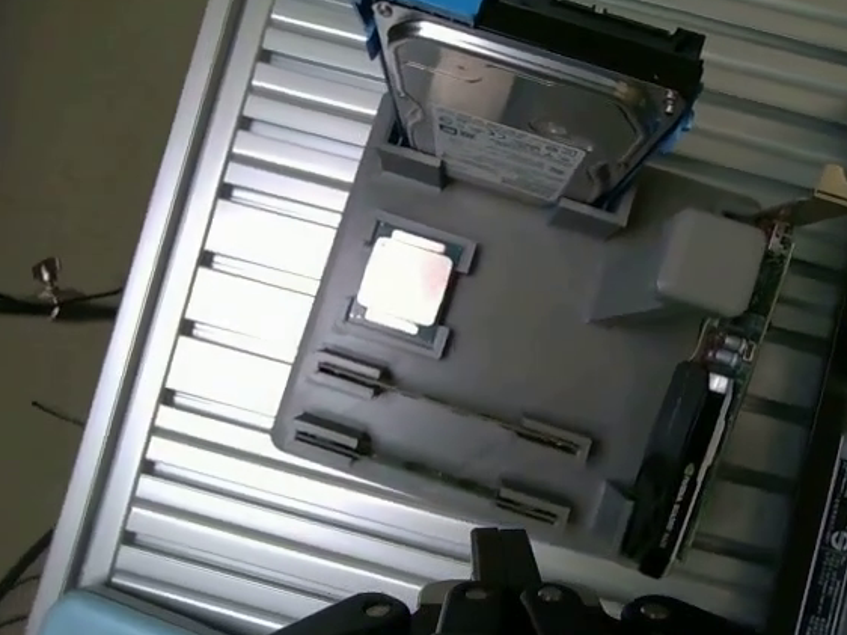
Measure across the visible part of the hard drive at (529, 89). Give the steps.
Actual size: about 10.8 cm
Edge pixels: (368, 31), (673, 141)
Size in pixels = sqrt((673 - 368)^2 + (141 - 31)^2) = 324 px
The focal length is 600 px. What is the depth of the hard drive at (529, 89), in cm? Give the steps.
Distance from the camera = focal length * actual size / size in pixels = 600 * 10.8 / 324 = 20.0 cm
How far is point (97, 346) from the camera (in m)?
1.225
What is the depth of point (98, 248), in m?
1.218
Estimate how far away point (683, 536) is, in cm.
24.1
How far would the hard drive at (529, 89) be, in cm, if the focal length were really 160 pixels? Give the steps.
Distance from the camera = focal length * actual size / size in pixels = 160 * 10.8 / 324 = 5.3 cm
